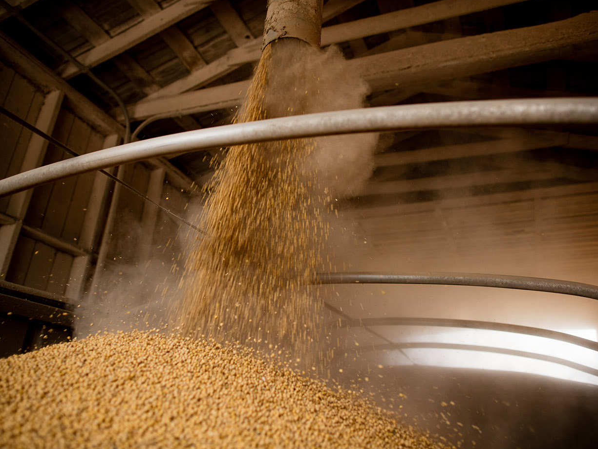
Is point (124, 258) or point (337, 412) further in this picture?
point (124, 258)

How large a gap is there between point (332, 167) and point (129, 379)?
1.43 m

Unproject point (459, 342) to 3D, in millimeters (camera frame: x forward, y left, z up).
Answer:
(5386, -2346, -1717)

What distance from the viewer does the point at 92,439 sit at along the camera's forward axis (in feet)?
2.59

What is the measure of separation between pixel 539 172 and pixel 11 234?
457 cm

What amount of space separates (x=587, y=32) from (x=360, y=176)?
1.91 meters

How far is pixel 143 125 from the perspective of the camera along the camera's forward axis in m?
3.43

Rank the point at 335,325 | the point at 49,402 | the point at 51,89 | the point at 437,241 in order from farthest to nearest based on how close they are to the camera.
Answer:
the point at 437,241, the point at 51,89, the point at 335,325, the point at 49,402

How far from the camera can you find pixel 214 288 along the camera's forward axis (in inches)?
63.4

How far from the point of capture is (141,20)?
304 centimetres

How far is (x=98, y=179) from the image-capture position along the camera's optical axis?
11.2 ft

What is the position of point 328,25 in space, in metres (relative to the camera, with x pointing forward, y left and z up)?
(3.05, -0.24, 1.60)

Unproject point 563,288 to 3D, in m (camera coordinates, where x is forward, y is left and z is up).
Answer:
(1.55, -1.12, -0.27)

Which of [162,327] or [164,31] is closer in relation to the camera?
[162,327]

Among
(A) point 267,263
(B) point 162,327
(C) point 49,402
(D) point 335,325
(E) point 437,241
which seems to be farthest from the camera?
(E) point 437,241

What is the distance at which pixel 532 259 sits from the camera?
5.77 meters

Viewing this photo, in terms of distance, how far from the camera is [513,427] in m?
1.62

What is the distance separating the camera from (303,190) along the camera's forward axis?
178cm

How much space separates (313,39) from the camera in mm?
1550

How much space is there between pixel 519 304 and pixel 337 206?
4985mm

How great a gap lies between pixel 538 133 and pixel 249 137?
11.4ft

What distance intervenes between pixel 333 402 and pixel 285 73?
4.04 ft

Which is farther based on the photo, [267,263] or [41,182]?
[267,263]
